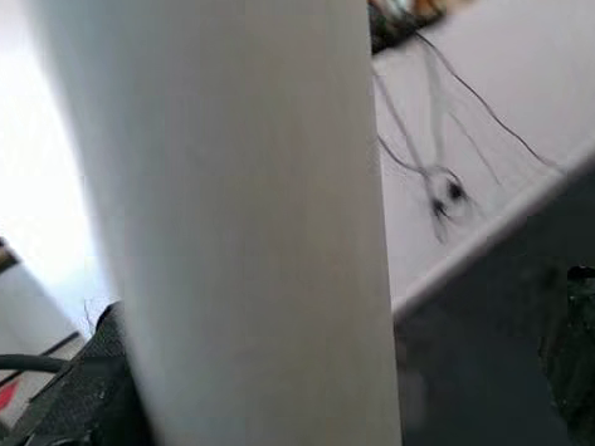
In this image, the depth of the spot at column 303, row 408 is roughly 61 millimetres.
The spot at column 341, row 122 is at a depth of 60 millimetres.
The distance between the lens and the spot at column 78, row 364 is 70 millimetres.
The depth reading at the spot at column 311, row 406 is 62 millimetres.
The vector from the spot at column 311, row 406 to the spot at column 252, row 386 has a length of 8 millimetres.
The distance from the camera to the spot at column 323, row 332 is 61 millimetres.
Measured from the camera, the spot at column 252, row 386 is 60 millimetres away.
